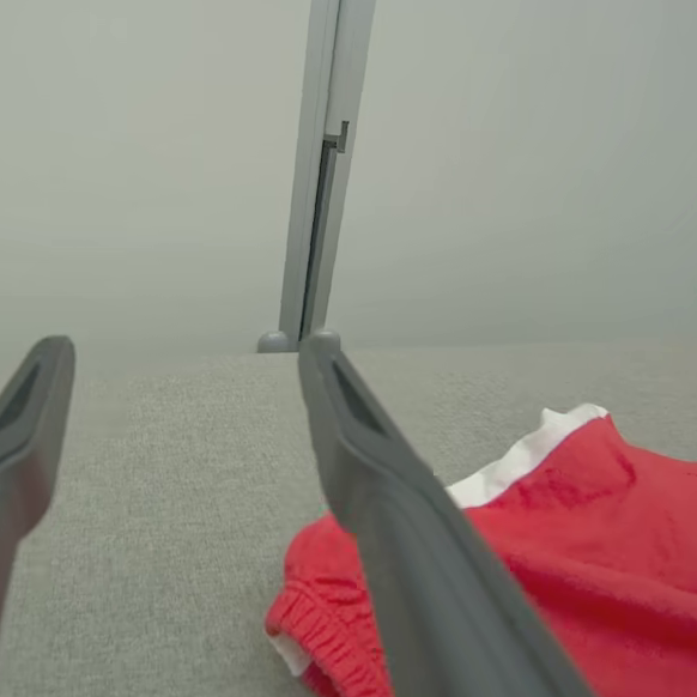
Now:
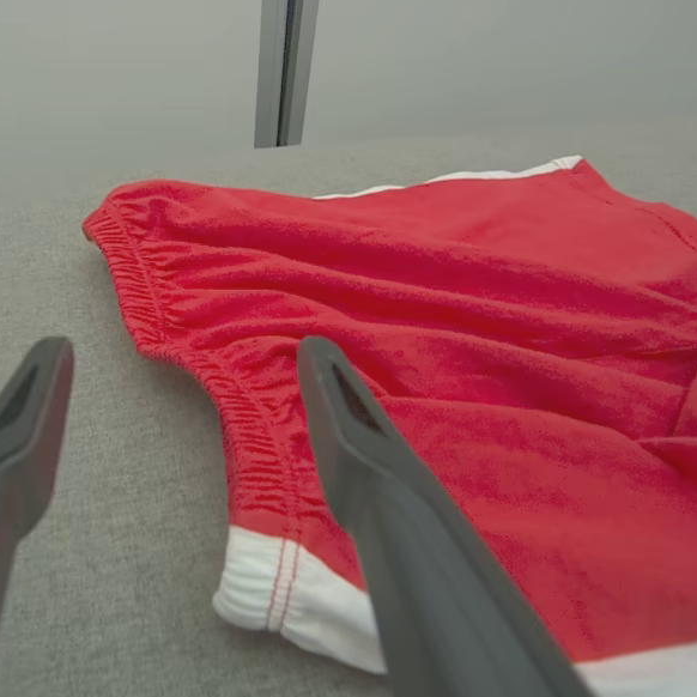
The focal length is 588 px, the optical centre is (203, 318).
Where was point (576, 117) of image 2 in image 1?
[594, 314]
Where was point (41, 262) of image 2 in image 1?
[67, 497]
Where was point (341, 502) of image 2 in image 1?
on the gripper
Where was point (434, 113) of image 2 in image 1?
[453, 305]
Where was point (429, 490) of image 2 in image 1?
on the gripper
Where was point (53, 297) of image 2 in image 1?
[76, 545]
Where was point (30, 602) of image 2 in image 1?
out of view
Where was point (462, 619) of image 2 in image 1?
on the gripper
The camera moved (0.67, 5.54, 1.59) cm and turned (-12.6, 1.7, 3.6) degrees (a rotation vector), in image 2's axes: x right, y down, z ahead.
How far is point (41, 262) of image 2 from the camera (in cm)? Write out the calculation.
Match in image 1: (67, 497)
Lens distortion: small
With the camera's turn undone = (67, 497) rotated by (12.6, -1.7, -3.6) degrees = (62, 372)
Parallax in y = 372 − 262 = 110 px
Pixels from centre = 372 − 318 = 54 px
Depth = (focal length × move down − pixels from centre × move ahead) / parallax = (588 × 5.54 − 54 × 1.59) / 110 = (3257.52 − 85.86) / 110 = 3171.66 / 110 = 28.8 cm
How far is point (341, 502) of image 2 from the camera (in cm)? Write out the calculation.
Match in image 1: it moves with the camera, so can't triangulate
Depth ≈ 8.3 cm
